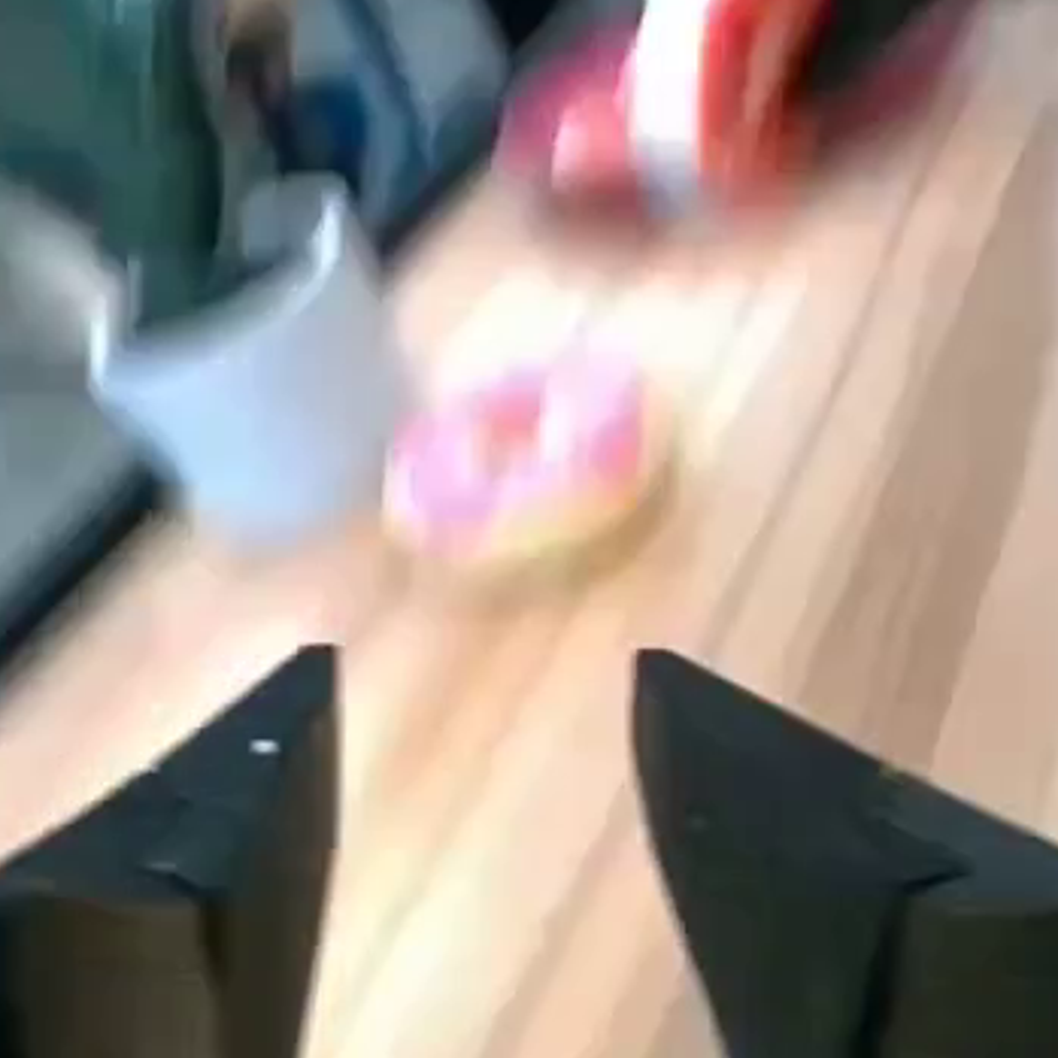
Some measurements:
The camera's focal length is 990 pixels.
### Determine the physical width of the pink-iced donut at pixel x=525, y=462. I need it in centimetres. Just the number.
7.8

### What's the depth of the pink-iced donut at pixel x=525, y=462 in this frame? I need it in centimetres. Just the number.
25.6

